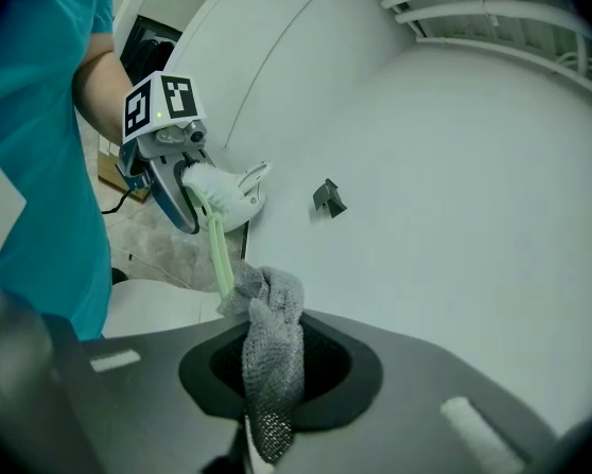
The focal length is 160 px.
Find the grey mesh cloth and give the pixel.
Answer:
(268, 365)

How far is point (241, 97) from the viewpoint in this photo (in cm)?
111.4

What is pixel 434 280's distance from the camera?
40.6 cm

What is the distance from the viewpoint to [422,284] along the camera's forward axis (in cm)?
42.9

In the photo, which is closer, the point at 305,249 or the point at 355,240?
the point at 355,240

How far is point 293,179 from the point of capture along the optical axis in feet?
4.21

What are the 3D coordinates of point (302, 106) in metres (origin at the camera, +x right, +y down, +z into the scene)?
(0.074, -1.220, 1.234)

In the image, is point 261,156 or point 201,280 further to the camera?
point 261,156

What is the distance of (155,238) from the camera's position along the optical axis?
1008mm

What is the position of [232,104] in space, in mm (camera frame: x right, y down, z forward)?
(-582, -1235, 1153)

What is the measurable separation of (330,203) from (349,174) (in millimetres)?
203

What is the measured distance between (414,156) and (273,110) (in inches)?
51.39

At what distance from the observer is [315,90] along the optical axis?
1.12 meters

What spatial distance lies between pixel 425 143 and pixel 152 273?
1799 millimetres

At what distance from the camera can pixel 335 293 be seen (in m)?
0.66

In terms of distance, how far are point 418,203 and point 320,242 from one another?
48.3cm

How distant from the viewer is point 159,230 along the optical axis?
3.442ft

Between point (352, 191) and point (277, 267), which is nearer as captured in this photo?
point (352, 191)
